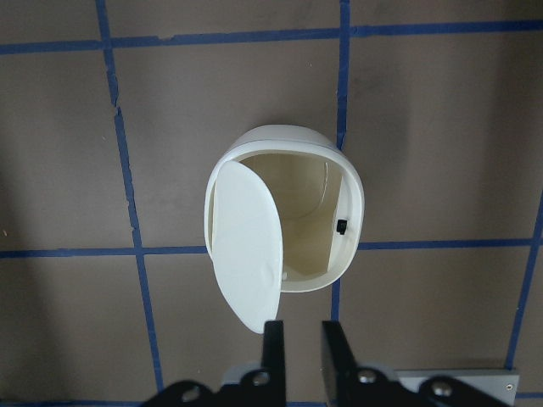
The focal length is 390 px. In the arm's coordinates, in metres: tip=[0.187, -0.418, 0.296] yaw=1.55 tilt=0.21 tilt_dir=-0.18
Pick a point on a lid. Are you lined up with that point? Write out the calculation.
Lid: at (246, 237)
Spot straight below the gripper: (293, 178)
Error right in the picture ≈ -0.034 m
Error up in the picture ≈ 0.002 m
Picture right, in the arm's axes = (cos(yaw), sin(yaw)) = (cos(1.55), sin(1.55)) = (0.021, 1.000)
Picture up, in the arm's axes = (-sin(yaw), cos(yaw)) = (-1.000, 0.021)
Move = error right × picture right + error up × picture up = -0.034 × (0.021, 1.000) + 0.002 × (-1.000, 0.021) = (-0.003, -0.034) m
New position = tip + move = (0.187, -0.418) + (-0.003, -0.034) = (0.184, -0.452) m
Distance to move = √((-0.003)² + (-0.034)²) = 0.034 m
Lined up (within 0.02 m)? 0.034 ≥ 0.02, so no
